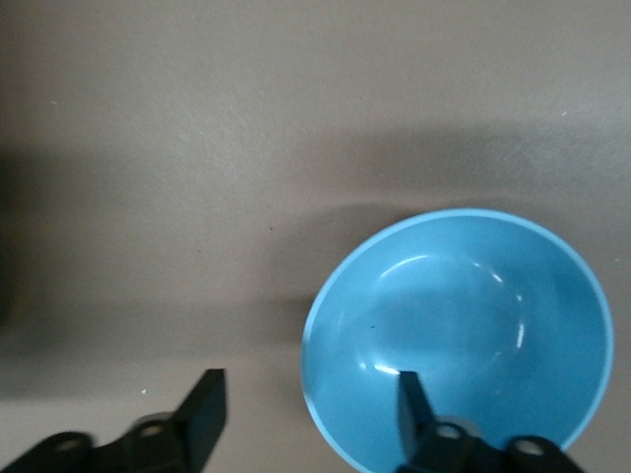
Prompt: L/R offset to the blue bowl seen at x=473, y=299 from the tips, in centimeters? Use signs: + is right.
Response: +8.1

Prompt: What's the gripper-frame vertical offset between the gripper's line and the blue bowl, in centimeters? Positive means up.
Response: +3.1

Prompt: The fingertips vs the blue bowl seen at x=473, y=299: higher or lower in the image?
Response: Lower

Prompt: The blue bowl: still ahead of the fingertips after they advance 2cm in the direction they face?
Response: Yes

